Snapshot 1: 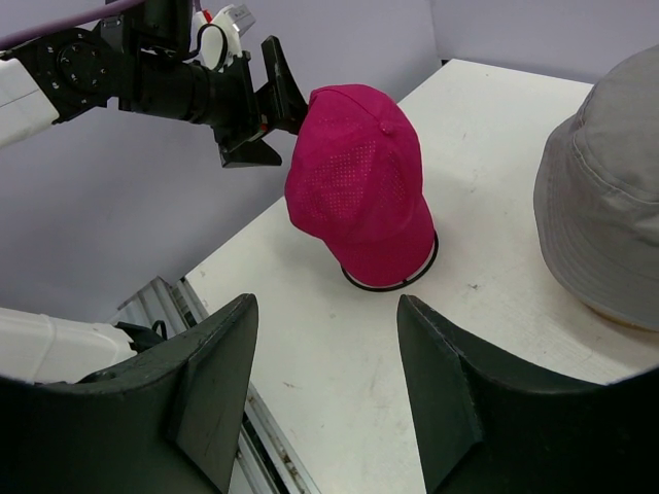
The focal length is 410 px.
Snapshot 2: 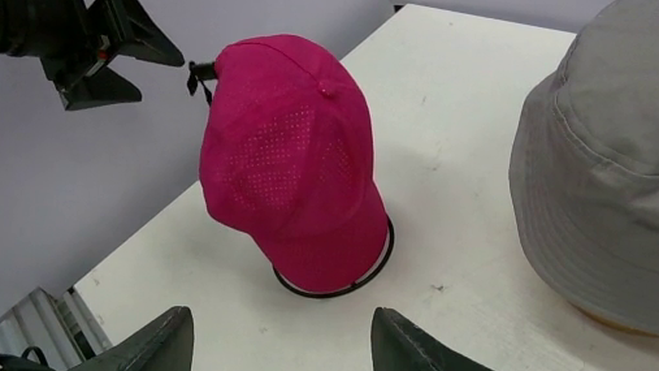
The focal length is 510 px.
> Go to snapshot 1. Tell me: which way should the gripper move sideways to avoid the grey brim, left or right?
left
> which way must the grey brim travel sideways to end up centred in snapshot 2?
left
